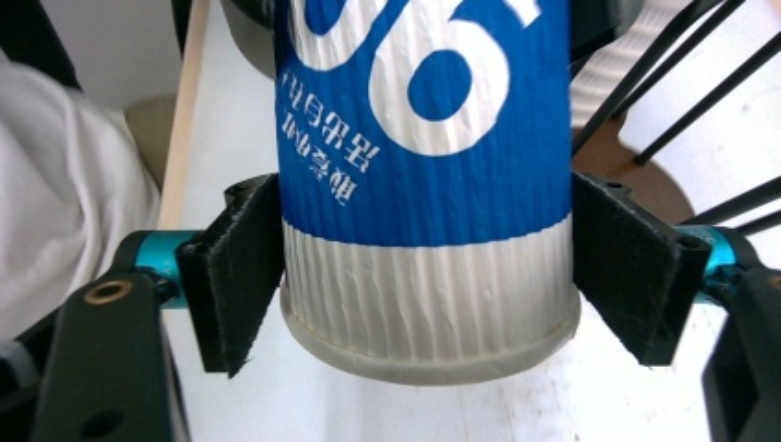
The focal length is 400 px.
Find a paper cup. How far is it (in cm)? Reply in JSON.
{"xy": [430, 293], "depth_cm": 7.7}
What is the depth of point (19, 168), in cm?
22.5
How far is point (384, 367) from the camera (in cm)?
8.1
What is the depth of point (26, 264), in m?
0.225
